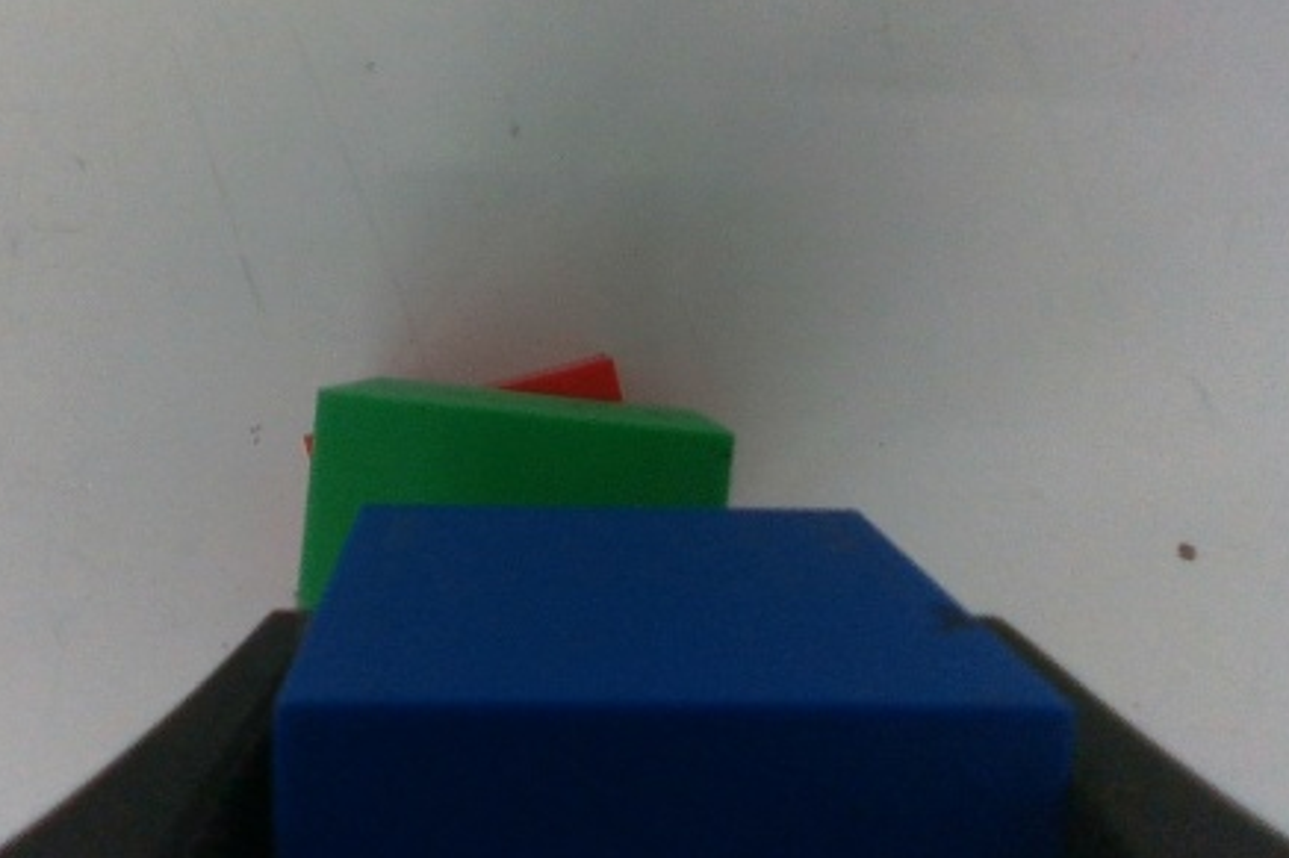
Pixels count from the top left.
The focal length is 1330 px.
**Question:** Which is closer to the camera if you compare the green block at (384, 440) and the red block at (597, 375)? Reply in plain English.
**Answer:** Pretty sure it's the green block.

